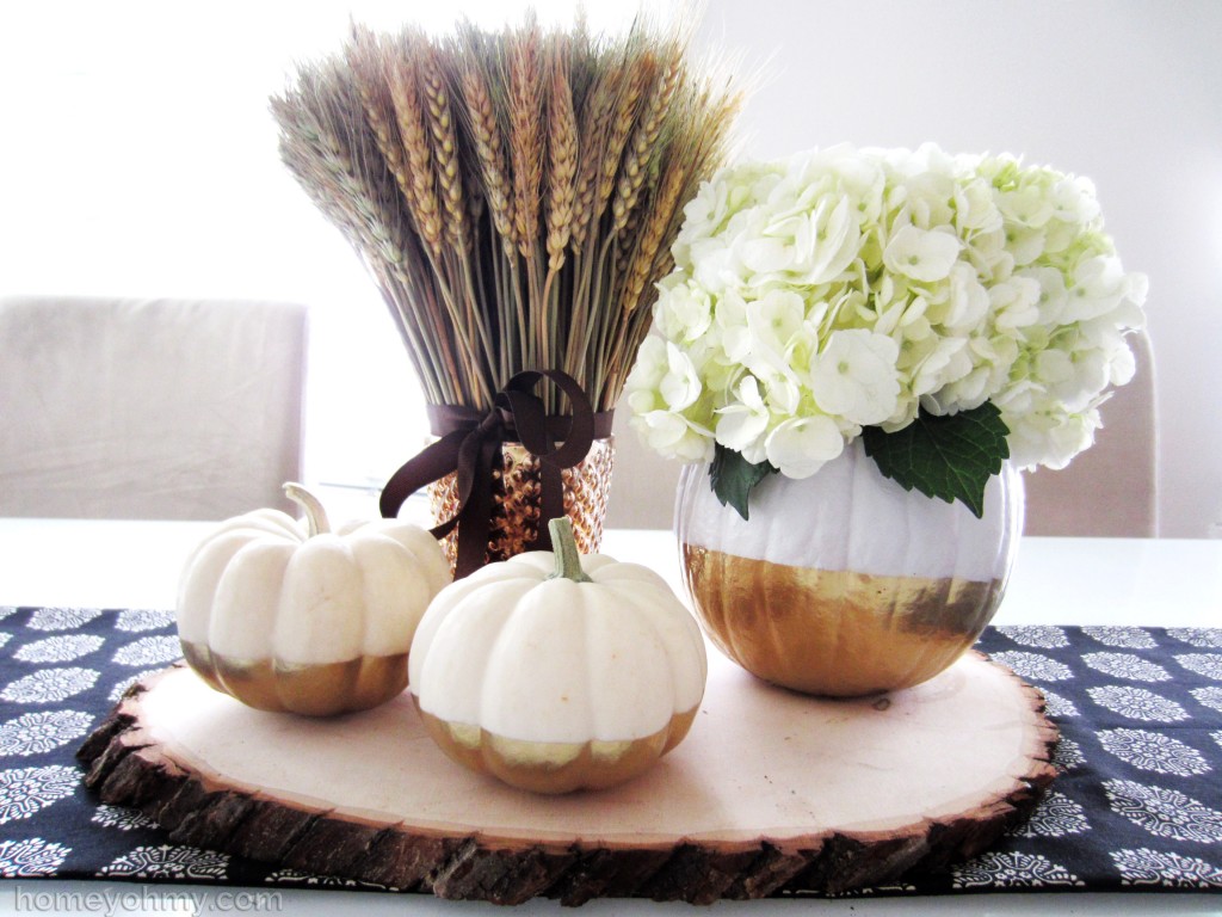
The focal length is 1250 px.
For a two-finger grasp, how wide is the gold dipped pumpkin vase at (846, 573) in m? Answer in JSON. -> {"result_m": 0.121}
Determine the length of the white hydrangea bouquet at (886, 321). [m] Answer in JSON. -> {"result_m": 0.179}
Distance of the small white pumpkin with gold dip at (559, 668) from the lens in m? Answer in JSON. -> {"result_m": 0.394}
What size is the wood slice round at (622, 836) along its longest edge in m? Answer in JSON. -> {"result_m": 0.310}
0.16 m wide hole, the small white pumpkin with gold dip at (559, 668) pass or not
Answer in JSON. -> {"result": true}
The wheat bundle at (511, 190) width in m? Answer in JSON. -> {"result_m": 0.165}
